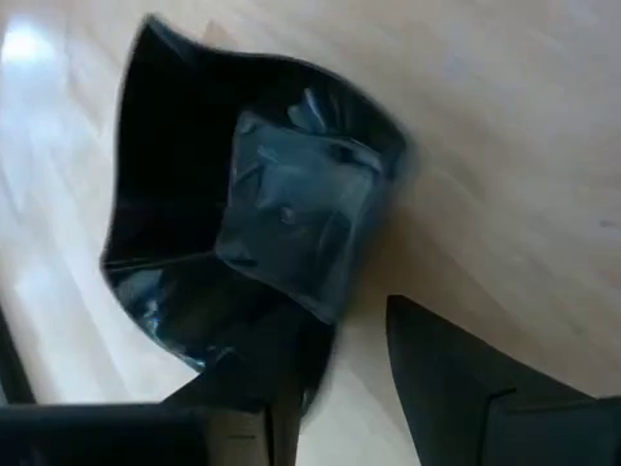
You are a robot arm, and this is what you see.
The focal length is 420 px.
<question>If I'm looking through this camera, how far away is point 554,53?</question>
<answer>8.7cm or so.</answer>
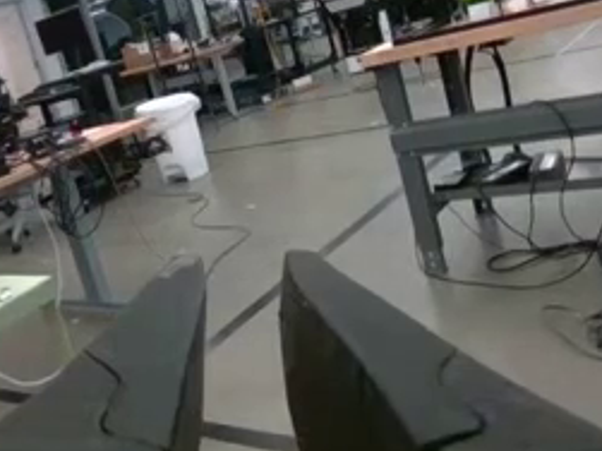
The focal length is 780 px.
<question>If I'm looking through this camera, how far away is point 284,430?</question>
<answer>215.4cm or so.</answer>
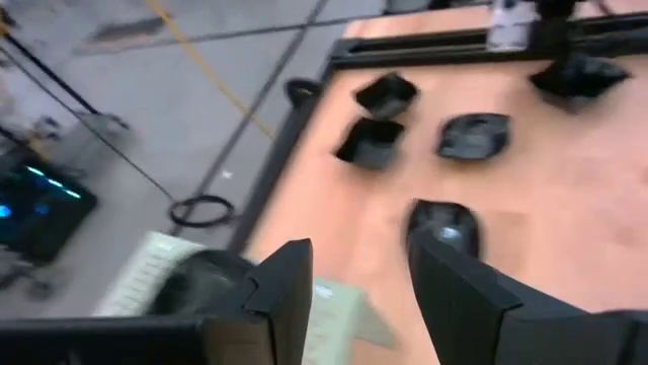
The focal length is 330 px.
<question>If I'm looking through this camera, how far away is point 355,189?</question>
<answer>47.3cm or so.</answer>
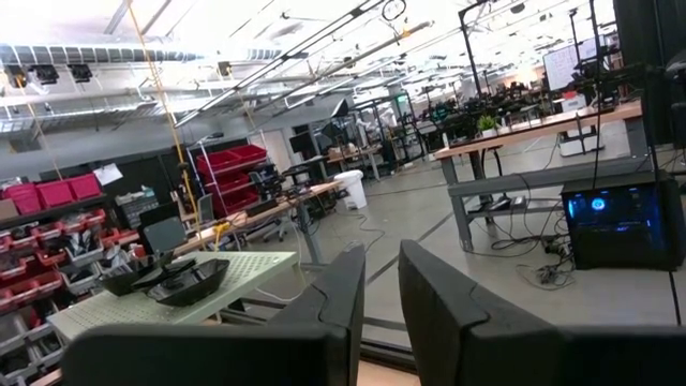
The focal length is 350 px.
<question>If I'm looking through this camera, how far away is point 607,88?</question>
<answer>220.6cm or so.</answer>
